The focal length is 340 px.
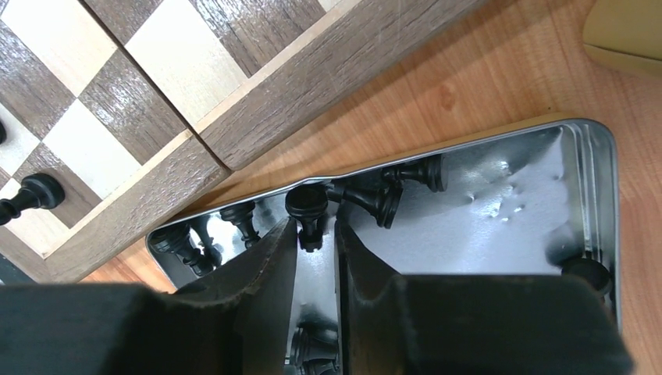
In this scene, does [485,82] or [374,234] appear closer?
[485,82]

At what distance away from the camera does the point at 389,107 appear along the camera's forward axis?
0.122 meters

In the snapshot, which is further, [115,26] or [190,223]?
[190,223]

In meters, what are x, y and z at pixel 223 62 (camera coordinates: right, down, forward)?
(-0.031, -0.037, 0.100)

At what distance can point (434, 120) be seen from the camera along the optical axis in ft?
0.398

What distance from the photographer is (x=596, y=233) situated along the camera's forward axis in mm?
125

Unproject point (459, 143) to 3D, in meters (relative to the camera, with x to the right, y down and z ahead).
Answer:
(0.045, -0.014, 0.114)

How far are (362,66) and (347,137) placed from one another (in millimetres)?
41

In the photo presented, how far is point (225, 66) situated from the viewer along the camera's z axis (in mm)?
100

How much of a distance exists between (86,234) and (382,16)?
15.3 cm

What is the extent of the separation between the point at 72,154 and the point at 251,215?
0.239 feet

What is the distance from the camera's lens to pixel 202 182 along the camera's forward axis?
0.122m

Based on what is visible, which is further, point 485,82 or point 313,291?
point 313,291

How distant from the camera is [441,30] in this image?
0.086 metres

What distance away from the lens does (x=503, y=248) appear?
0.461ft

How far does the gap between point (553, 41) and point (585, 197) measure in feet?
0.190

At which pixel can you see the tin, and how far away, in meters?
[507,226], 0.135 meters

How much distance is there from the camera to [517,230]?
5.32 inches
